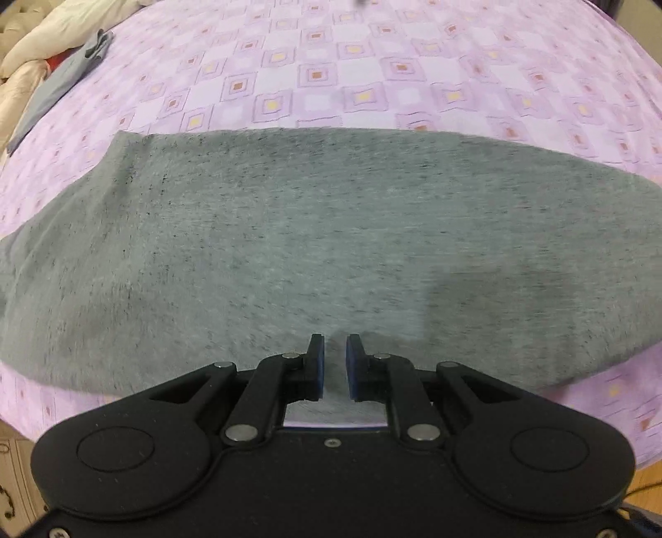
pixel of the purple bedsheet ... x=352, y=70
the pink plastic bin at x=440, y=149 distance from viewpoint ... not in the image
